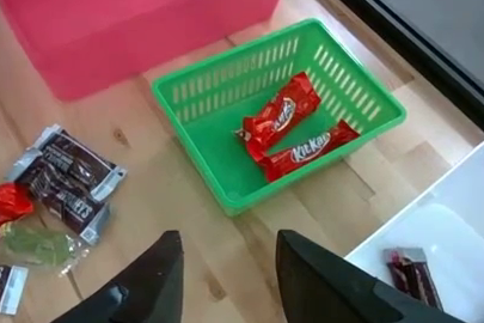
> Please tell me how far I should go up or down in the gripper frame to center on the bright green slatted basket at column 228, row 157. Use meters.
It's 0.034 m down in the gripper's frame.
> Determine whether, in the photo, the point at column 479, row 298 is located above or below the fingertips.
In the photo, the point at column 479, row 298 is below the fingertips.
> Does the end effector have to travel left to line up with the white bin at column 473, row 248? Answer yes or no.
No.
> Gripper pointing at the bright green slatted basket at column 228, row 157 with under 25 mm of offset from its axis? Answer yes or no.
No.
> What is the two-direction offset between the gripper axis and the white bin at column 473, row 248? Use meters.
It's 0.191 m right and 0.089 m down.
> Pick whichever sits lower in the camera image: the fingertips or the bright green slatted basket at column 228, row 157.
In the camera image, the fingertips appear lower than the bright green slatted basket at column 228, row 157.
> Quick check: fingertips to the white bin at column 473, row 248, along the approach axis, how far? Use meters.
0.157 m ahead.
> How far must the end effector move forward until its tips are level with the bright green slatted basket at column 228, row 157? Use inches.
Approximately 8.2 in.
